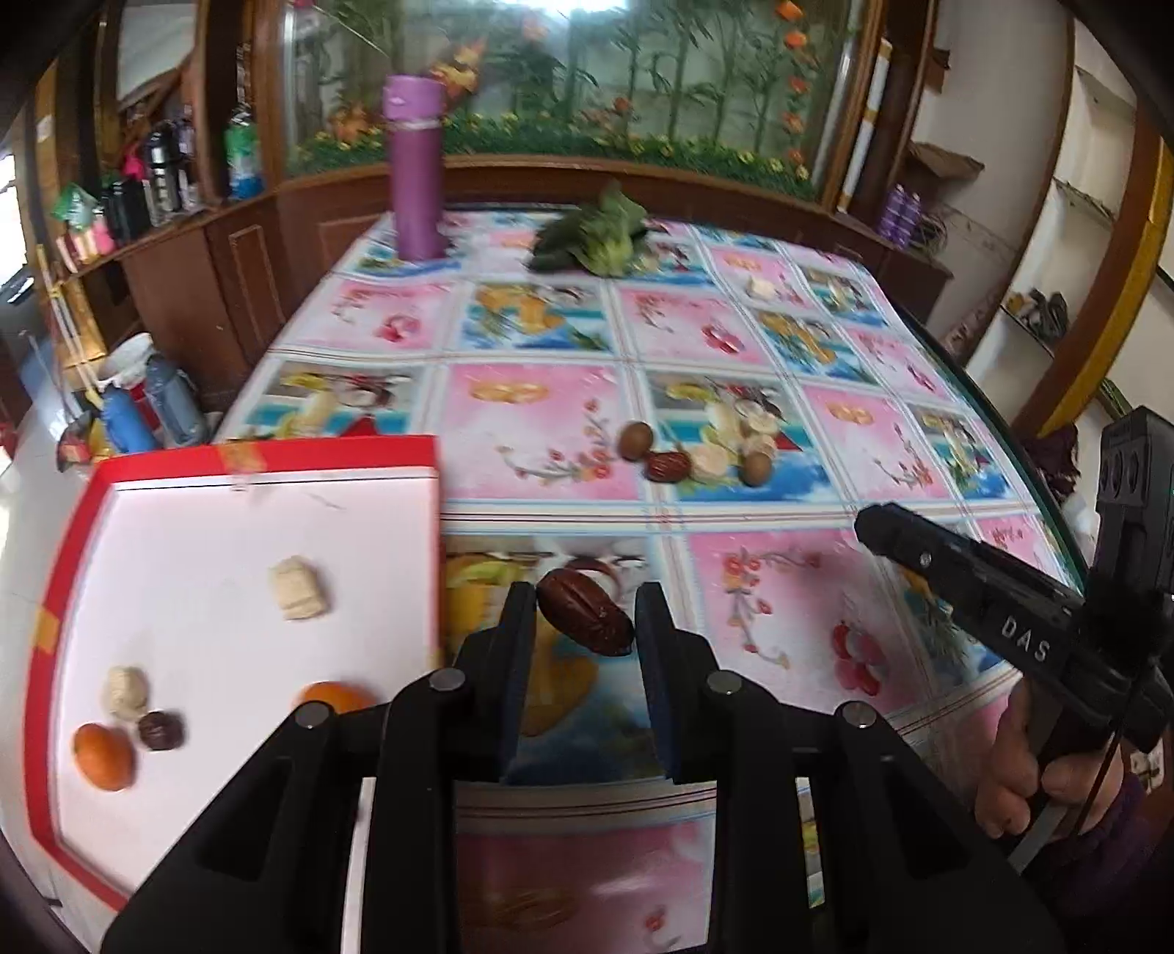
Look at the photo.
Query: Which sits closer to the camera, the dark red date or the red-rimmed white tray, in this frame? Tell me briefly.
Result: Closer: the dark red date
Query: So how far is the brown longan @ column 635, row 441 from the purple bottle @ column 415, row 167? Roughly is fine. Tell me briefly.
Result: Around 15 in.
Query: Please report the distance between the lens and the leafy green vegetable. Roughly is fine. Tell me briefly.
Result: The camera is 16 in from the leafy green vegetable.
